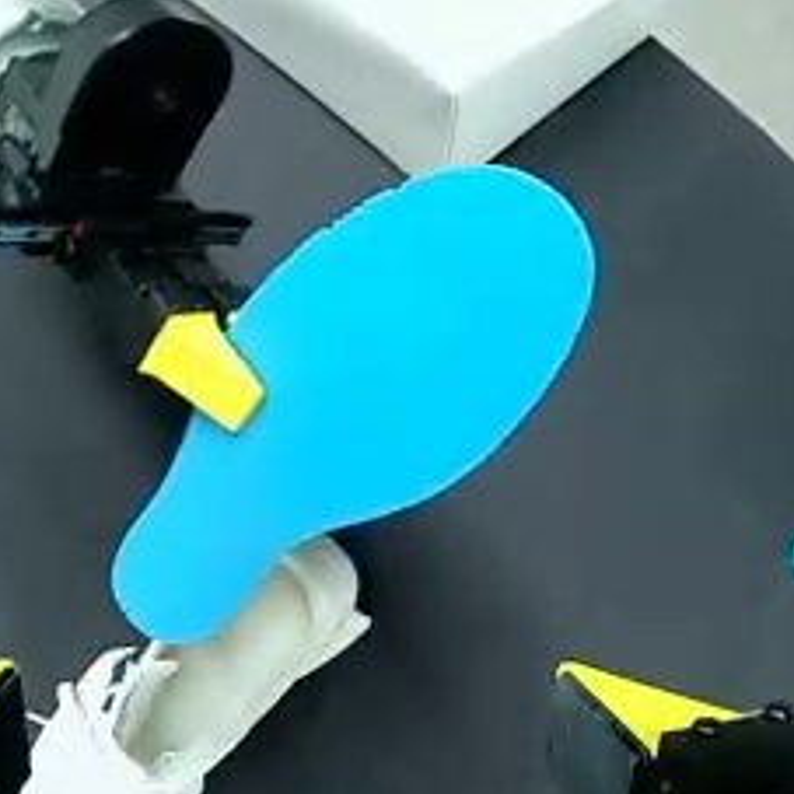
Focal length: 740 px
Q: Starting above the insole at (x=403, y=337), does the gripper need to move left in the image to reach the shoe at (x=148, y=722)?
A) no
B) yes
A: B)
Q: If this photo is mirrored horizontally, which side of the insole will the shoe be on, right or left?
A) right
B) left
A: A)
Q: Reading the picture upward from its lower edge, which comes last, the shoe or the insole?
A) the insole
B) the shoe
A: A)
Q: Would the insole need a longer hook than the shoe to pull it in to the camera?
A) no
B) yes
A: A)
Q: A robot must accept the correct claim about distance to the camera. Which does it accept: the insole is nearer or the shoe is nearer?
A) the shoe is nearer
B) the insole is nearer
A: B)
